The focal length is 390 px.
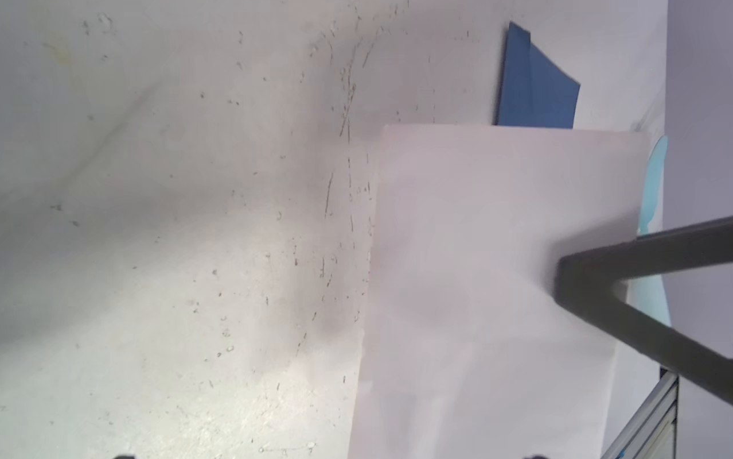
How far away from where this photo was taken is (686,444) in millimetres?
618

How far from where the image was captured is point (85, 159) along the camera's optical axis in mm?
124

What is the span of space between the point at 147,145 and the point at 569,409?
0.563ft

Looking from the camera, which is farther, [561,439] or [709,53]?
[709,53]

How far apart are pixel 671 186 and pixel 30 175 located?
2.136 ft

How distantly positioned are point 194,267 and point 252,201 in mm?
35

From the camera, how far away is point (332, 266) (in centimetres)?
19.1

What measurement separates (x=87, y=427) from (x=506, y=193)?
0.166 m

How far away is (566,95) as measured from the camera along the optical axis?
1.101 feet

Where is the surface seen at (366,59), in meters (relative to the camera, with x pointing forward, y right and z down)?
(0.202, -0.001, -0.079)

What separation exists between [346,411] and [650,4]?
497 millimetres

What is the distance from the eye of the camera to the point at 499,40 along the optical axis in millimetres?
275

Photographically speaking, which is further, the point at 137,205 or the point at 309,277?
the point at 309,277

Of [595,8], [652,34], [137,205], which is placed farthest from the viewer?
[652,34]

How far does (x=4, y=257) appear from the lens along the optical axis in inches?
4.34

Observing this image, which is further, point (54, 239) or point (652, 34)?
point (652, 34)

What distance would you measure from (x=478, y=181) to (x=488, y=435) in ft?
0.282

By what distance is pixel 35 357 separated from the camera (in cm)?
11.5

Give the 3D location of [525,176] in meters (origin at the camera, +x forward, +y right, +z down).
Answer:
(0.139, 0.053, -0.016)

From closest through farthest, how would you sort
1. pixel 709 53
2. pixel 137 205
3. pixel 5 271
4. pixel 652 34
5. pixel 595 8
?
pixel 5 271 < pixel 137 205 < pixel 595 8 < pixel 652 34 < pixel 709 53

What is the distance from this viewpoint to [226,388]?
6.17 inches

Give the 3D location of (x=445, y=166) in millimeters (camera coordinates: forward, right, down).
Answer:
(145, 28, -21)

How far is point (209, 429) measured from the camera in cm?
15.2
